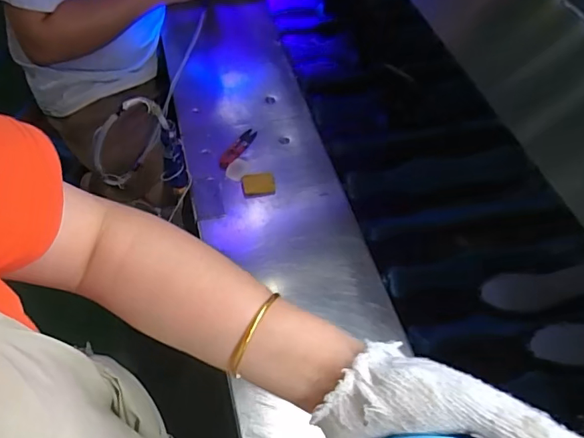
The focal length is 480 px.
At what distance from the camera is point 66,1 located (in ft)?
2.532

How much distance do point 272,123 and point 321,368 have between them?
64.2 centimetres

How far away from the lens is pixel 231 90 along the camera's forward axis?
3.166 feet

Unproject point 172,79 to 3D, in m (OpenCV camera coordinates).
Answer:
(-0.233, -0.272, 0.917)

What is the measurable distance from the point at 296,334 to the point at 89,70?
0.873 metres

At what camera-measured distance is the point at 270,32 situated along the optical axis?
1.053 meters

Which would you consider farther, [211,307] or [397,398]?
[211,307]

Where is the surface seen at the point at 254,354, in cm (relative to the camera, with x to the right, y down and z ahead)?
(-2.4, 8.3, 29.5)

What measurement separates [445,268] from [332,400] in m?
0.524

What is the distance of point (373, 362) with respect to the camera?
0.924 ft

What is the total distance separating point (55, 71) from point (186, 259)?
833 millimetres

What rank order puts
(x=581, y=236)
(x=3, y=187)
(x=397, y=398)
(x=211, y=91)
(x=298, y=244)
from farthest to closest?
(x=211, y=91) → (x=581, y=236) → (x=298, y=244) → (x=397, y=398) → (x=3, y=187)

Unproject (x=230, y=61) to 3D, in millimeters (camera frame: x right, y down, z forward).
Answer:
(-130, -325, 992)

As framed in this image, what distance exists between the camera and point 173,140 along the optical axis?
0.660 metres

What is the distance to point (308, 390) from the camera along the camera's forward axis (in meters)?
0.293

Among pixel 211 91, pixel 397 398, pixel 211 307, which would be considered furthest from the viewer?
pixel 211 91

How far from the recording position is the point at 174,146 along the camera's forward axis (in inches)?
26.29

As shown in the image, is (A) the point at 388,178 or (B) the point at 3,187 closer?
(B) the point at 3,187

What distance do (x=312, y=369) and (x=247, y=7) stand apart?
0.932 meters

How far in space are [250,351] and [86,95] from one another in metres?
0.851

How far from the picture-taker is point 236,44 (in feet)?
3.323

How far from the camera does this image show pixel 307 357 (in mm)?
290

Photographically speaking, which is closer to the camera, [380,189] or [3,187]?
[3,187]
